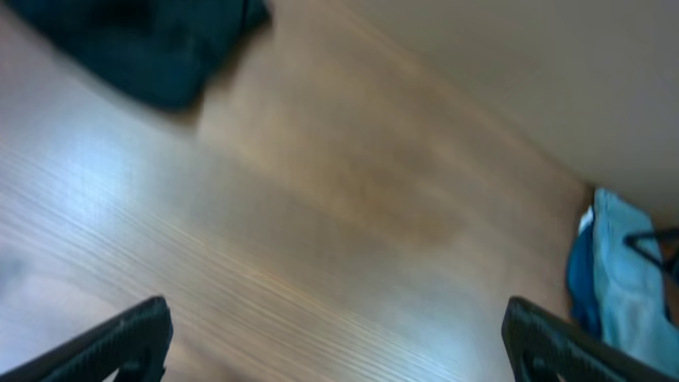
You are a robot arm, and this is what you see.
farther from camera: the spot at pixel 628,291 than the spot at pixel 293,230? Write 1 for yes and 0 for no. 1
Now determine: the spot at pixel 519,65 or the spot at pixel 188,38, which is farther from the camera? the spot at pixel 519,65
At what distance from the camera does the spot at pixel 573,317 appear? roughly 69.2 centimeters
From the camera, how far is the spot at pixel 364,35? roughly 66.0 centimeters
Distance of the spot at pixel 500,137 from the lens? roughly 73.8 centimeters
